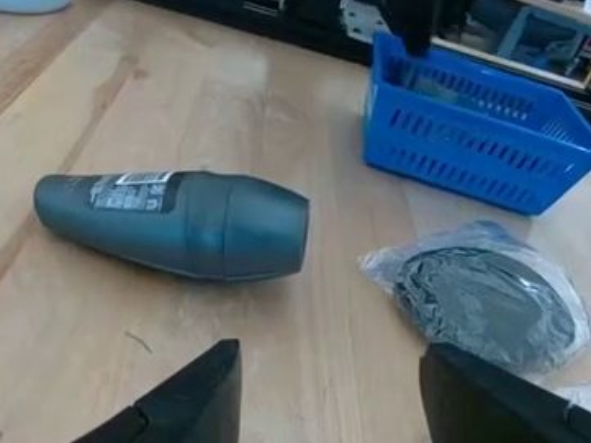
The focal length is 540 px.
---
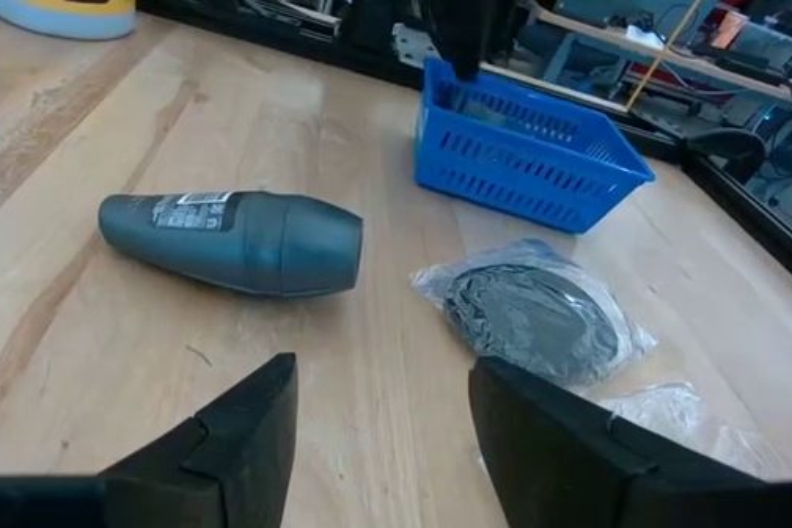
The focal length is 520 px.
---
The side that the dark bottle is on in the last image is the left.
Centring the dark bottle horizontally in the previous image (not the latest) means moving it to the right.
